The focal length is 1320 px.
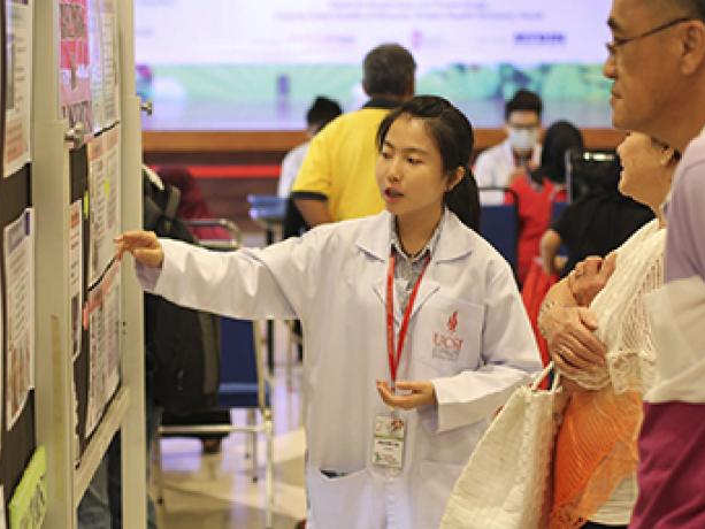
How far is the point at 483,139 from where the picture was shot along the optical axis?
1096cm

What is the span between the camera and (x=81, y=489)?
228 cm

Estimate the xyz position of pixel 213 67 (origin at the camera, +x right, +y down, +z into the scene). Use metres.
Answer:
(-1.17, -1.66, 11.11)

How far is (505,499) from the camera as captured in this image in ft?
7.31

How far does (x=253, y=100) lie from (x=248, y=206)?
908 mm

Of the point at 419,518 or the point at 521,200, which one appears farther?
the point at 521,200

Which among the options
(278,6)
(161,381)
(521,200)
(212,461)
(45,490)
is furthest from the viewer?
(278,6)

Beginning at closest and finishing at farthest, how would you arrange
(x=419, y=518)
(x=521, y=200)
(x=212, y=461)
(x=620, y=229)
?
1. (x=419, y=518)
2. (x=620, y=229)
3. (x=212, y=461)
4. (x=521, y=200)

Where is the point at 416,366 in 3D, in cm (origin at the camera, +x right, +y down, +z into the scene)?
(14, 23, 293)

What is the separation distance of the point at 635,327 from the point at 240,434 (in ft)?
14.0

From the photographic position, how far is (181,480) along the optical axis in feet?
17.8

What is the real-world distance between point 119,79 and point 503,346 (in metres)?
1.03

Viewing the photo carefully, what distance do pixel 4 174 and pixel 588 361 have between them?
977mm

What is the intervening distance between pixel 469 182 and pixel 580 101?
338 inches

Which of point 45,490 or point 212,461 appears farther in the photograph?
point 212,461

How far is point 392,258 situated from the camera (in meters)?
2.99

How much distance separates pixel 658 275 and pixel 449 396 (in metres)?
0.85

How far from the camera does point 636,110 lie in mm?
1686

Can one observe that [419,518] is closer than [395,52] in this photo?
Yes

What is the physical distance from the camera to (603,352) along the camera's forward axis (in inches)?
82.9

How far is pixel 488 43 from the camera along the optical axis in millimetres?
11254

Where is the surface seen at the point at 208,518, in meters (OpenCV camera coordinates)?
(-0.54, 0.96, 4.98)

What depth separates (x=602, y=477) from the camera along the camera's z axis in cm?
214
